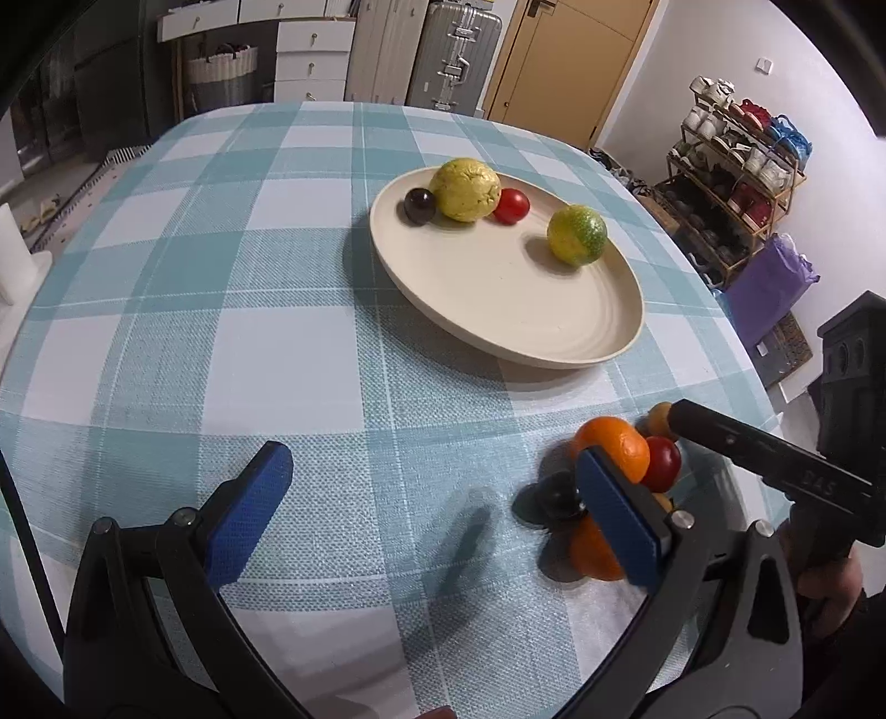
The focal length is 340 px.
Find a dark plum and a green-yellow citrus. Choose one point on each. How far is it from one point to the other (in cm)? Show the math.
Dark plum: pixel (420, 206), depth ≈ 22.1 cm
Green-yellow citrus: pixel (576, 234), depth ≈ 21.7 cm
Difference in the image plane ≈ 11.2 cm
Depth difference = 22.1 - 21.7 = 0.4 cm
Total distance = √(difference in the image plane² + depth difference²) = √(11.2² + 0.4²) = 11.2 cm
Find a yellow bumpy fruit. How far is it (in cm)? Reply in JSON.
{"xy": [465, 189], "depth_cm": 21.5}
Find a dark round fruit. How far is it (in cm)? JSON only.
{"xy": [560, 495], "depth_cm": 12.7}
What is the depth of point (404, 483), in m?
0.14
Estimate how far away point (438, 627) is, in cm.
10.2
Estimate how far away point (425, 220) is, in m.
0.23
